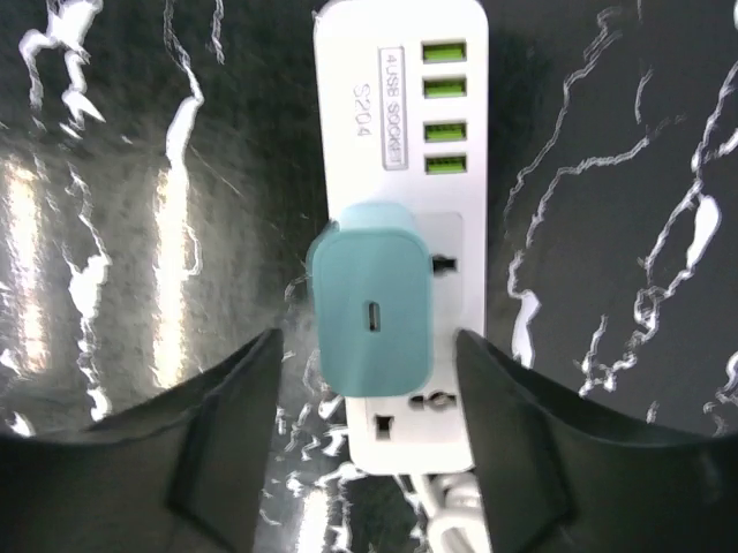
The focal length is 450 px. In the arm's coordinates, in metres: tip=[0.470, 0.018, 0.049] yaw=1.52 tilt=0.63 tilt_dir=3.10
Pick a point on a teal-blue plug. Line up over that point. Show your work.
Teal-blue plug: pixel (370, 273)
Where the gripper would land: (368, 340)
Error right in the image ≈ 0.002 m
Error up in the image ≈ 0.031 m
Image right, in the arm's axes = (cos(yaw), sin(yaw)) = (cos(1.52), sin(1.52)) = (0.051, 0.999)
Image up, in the arm's axes = (-sin(yaw), cos(yaw)) = (-0.999, 0.051)
Move = error right × image right + error up × image up = 0.002 × (0.051, 0.999) + 0.031 × (-0.999, 0.051) = (-0.031, 0.004) m
Target = tip + move = (0.470, 0.018) + (-0.031, 0.004) = (0.439, 0.022) m
Length of the move = √((-0.031)² + 0.004²) = 0.031 m
Lined up before the move (within 0.02 m)? 0.031 ≥ 0.02, so no
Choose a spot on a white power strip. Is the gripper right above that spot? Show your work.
White power strip: pixel (400, 63)
Where the gripper would land: (368, 340)
Error right in the image ≈ 0.011 m
Error up in the image ≈ 0.084 m
Image right, in the arm's axes = (cos(yaw), sin(yaw)) = (cos(1.52), sin(1.52)) = (0.051, 0.999)
Image up, in the arm's axes = (-sin(yaw), cos(yaw)) = (-0.999, 0.051)
Move = error right × image right + error up × image up = 0.011 × (0.051, 0.999) + 0.084 × (-0.999, 0.051) = (-0.083, 0.015) m
Target = tip + move = (0.470, 0.018) + (-0.083, 0.015) = (0.387, 0.033) m
Length of the move = √((-0.083)² + 0.015²) = 0.084 m
Lined up (within 0.02 m)? 0.084 ≥ 0.02, so no
